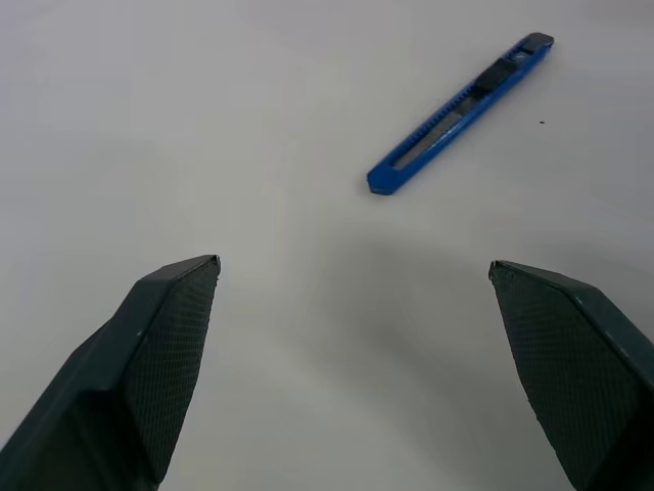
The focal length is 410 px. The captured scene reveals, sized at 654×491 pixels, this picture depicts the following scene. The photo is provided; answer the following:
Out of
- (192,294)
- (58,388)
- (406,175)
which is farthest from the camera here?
(406,175)

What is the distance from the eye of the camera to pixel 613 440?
60 millimetres

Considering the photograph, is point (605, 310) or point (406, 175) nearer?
point (605, 310)

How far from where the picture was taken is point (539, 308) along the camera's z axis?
80 mm

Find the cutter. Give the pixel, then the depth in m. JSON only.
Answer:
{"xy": [461, 112], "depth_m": 0.186}

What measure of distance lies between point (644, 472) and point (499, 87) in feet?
0.56

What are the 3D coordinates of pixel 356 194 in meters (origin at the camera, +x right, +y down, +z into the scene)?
(0.013, -0.023, 0.180)

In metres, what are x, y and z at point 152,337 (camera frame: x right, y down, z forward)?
(-0.028, 0.014, 0.065)

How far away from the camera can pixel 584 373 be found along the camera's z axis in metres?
0.07

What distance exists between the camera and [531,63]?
0.19 m

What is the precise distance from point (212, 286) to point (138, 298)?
0.03 m

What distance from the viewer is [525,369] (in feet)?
0.28

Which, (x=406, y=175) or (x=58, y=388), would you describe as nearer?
(x=58, y=388)

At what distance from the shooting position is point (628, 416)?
2.27 inches

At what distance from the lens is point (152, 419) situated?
0.211 feet

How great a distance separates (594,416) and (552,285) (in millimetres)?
23

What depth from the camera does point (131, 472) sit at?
0.06m
